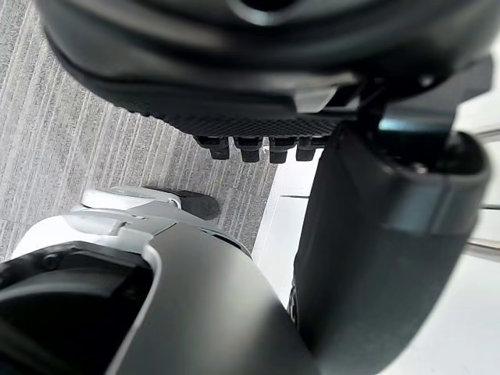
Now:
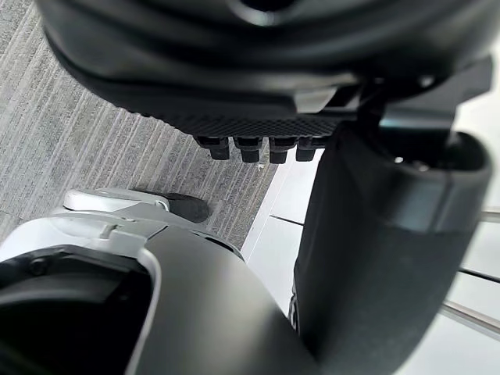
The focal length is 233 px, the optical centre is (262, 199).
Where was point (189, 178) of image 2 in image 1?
[196, 170]
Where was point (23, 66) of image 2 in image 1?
[25, 86]
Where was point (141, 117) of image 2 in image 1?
[141, 117]
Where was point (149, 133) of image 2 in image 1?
[151, 132]
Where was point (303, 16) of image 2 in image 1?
on the gripper
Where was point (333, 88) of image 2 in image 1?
on the gripper
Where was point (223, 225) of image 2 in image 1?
[236, 212]
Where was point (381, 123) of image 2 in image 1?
on the gripper
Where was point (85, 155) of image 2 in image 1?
[95, 162]
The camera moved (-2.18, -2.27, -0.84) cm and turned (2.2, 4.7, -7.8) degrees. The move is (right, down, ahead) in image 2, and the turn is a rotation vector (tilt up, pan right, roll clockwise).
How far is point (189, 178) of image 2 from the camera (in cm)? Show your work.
Same point in image 1: (196, 170)
Lens distortion: small
Without the rotation = (196, 170) rotated by (-2.2, -4.7, 7.8) degrees = (179, 168)
Shift in x = 179 − 189 = -10 px
Pixels from centre = 179 − 262 = -83 px
Depth = (focal length × move right − pixels from centre × move ahead) / shift = (233 × (-2.18) − (-83) × (-0.84)) / (-10) = (-507.94 − 69.72) / (-10) = -577.66 / (-10) = 57.8 cm
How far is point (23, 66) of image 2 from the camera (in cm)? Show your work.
Same point in image 1: (25, 86)
Lens distortion: too large to triangulate
Depth by eye ≈ 47.5 cm
